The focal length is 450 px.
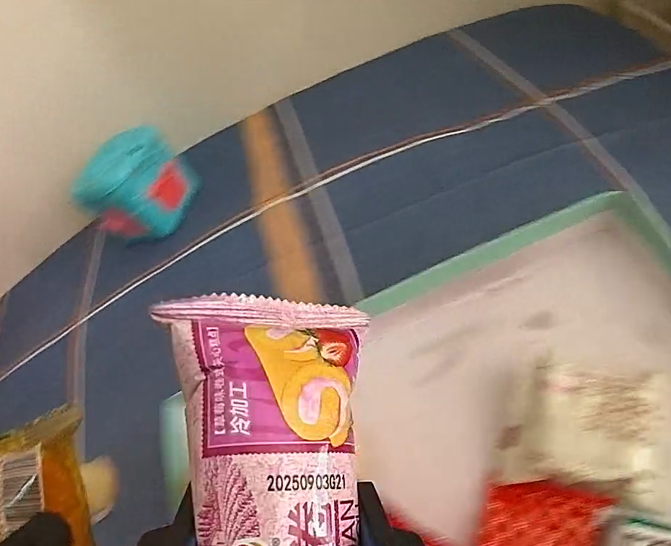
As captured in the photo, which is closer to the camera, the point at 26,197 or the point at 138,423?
the point at 138,423

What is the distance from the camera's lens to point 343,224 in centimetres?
30.2

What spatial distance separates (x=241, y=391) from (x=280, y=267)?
21.1 cm

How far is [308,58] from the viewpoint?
42.4 centimetres

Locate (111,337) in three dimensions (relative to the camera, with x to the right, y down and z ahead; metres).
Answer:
(-0.185, 0.048, 0.332)

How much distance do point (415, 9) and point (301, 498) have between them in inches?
18.55

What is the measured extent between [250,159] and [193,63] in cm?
12.4

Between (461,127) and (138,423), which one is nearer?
(138,423)

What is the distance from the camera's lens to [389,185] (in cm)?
30.8

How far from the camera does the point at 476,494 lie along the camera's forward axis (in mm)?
177

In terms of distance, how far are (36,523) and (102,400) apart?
19.4cm

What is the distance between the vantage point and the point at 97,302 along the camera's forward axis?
1.213ft

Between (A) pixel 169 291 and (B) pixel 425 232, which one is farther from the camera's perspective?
(A) pixel 169 291

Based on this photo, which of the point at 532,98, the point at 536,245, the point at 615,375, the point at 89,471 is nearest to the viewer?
the point at 615,375

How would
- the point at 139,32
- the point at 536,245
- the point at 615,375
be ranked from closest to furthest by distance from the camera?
the point at 615,375 → the point at 536,245 → the point at 139,32

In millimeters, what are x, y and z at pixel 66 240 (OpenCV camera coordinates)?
(-327, -56, 481)

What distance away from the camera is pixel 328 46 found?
1.379 ft

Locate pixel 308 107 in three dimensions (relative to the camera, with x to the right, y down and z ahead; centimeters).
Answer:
(-2.2, -16.4, 41.6)

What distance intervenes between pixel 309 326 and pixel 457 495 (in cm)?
13.0

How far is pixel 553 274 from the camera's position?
22.8 centimetres

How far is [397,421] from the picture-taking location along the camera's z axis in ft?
0.695

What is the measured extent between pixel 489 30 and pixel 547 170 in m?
0.233

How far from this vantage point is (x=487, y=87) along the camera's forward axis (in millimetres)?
343
